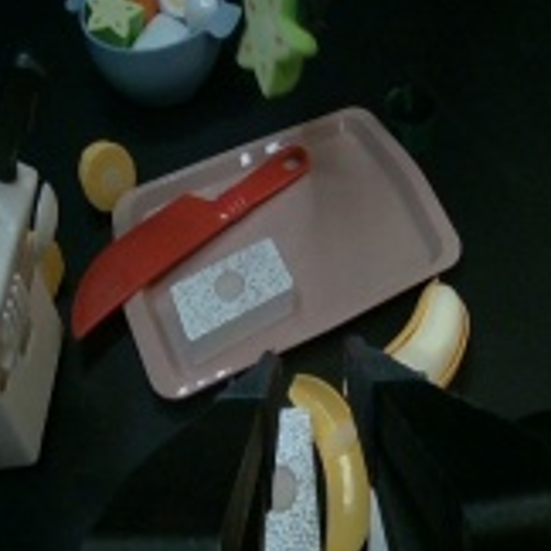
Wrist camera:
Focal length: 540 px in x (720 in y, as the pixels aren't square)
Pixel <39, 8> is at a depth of 0.617 meters.
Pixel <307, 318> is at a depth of 0.368 meters.
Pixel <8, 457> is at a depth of 0.314 meters.
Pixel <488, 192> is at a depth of 0.439 meters.
